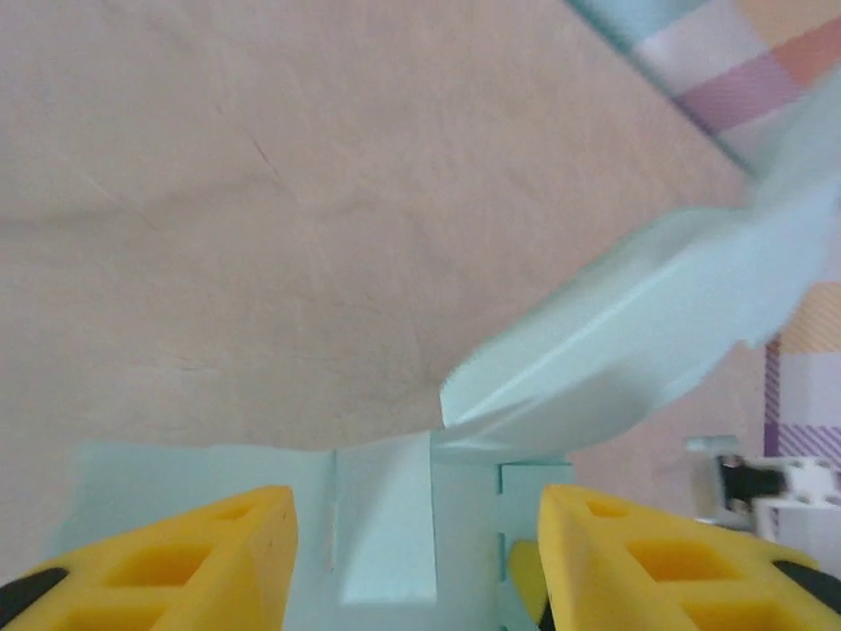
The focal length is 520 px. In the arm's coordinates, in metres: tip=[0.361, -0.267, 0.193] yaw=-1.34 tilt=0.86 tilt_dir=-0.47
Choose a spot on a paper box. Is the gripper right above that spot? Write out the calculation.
Paper box: at (381, 525)
Spot straight below the gripper: (179, 447)
Offset right in the image: about 0.032 m
Offset up in the image: about -0.017 m
Image right, in the arm's axes = (cos(yaw), sin(yaw)) = (cos(-1.34), sin(-1.34)) = (0.229, -0.973)
Image up, in the arm's axes = (-sin(yaw), cos(yaw)) = (0.973, 0.229)
Move = offset right * image right + offset up * image up = 0.032 * (0.229, -0.973) + (-0.017) * (0.973, 0.229) = (-0.009, -0.035) m
Target = tip + move = (0.361, -0.267) + (-0.009, -0.035) = (0.352, -0.302) m
Distance to move = sqrt((-0.009)^2 + (-0.035)^2) = 0.036 m
Lined up (within 0.02 m)? 0.036 >= 0.02, so no
